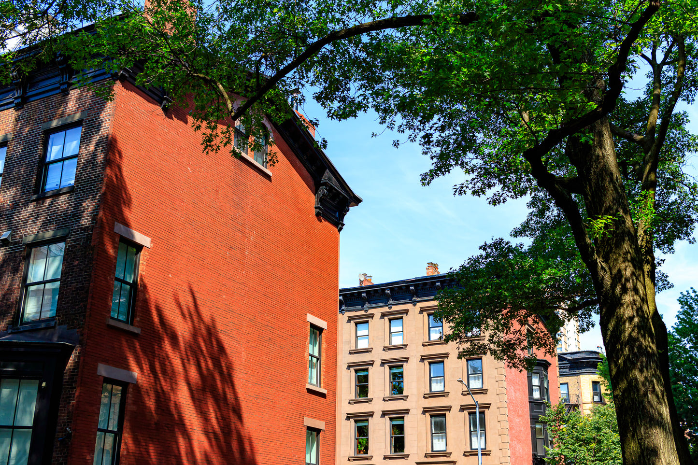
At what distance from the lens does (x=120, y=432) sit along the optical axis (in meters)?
14.8

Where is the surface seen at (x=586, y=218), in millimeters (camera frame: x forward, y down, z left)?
(12414, -274, -4805)

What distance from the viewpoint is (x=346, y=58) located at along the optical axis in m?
13.4

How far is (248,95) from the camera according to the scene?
14.6 metres

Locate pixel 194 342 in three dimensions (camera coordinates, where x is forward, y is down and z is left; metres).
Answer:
(17.62, 3.17, 4.43)

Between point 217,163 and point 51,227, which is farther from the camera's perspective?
point 217,163

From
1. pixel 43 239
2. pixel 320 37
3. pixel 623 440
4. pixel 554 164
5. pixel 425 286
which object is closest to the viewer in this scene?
pixel 623 440

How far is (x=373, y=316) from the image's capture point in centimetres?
4328

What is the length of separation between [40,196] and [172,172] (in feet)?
11.8

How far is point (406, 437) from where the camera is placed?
39.1 m

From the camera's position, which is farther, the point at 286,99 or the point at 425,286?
the point at 425,286

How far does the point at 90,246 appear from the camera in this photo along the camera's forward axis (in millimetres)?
15156

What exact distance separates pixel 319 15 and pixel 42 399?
1044 centimetres

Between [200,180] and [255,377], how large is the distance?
21.4ft

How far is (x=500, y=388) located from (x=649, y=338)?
2862 centimetres

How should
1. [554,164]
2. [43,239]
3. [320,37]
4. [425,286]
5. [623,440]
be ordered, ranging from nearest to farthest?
1. [623,440]
2. [320,37]
3. [43,239]
4. [554,164]
5. [425,286]

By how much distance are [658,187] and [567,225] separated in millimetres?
3140

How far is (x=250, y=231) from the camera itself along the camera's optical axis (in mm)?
20875

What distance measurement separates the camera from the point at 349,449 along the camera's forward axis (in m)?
40.3

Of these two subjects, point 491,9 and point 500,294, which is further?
point 500,294

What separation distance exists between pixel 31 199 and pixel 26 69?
375 cm

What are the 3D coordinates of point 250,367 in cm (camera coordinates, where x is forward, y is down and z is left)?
(1956, 432, 313)

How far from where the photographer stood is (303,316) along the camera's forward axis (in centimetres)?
2280
